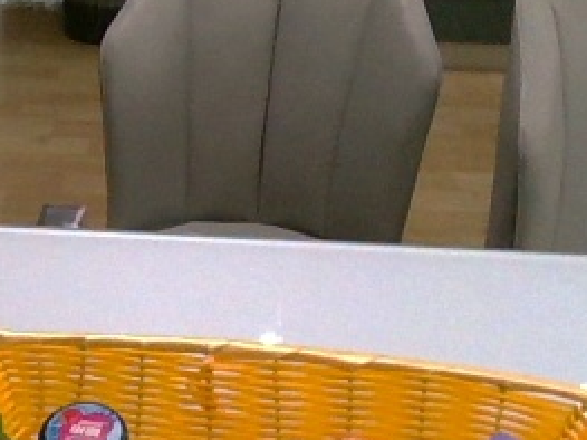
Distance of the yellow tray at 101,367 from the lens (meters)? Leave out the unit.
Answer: 0.538
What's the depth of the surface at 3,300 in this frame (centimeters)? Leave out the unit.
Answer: 70.2
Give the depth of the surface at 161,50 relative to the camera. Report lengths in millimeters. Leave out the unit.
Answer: 1062
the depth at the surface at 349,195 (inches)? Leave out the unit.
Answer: 45.2
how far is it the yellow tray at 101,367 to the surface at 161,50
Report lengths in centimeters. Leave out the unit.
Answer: 60.1
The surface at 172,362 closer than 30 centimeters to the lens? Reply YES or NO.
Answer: NO.
